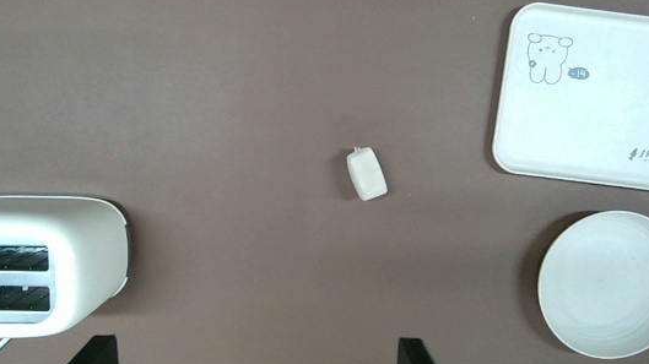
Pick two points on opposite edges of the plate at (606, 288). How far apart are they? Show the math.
Physical size ~ 19.8 cm
Edge pixels: (607, 212), (607, 358)
Size in the image = 358 - 212 = 146 px
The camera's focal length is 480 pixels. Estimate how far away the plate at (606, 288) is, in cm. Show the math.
Depth = focal length * physical size / size in the image = 480 * 19.8 / 146 = 65.1 cm
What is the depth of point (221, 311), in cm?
64.0
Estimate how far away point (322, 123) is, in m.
0.623
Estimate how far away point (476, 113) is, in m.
0.624
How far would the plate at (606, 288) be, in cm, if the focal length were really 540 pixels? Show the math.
Depth = focal length * physical size / size in the image = 540 * 19.8 / 146 = 73.2 cm
